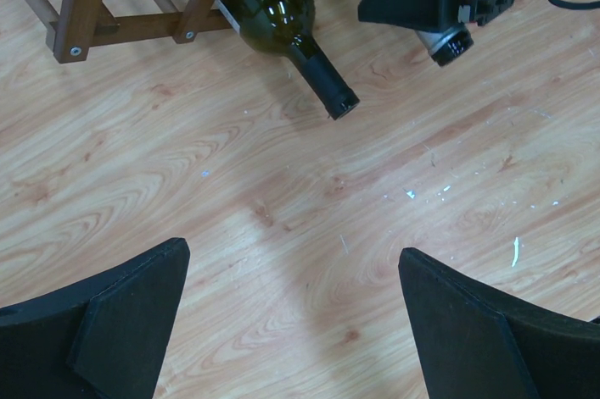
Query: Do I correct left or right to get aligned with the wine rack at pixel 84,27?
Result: left
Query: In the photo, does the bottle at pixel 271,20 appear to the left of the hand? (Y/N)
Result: Y
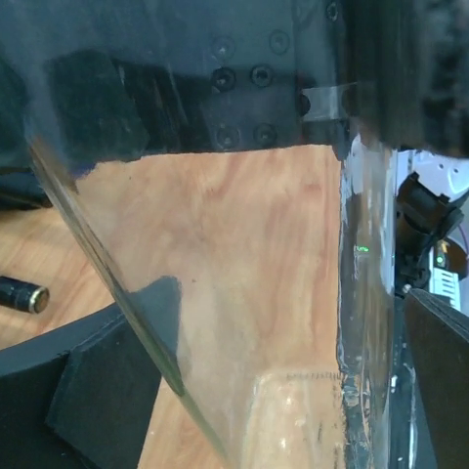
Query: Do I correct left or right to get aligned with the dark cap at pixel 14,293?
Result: left
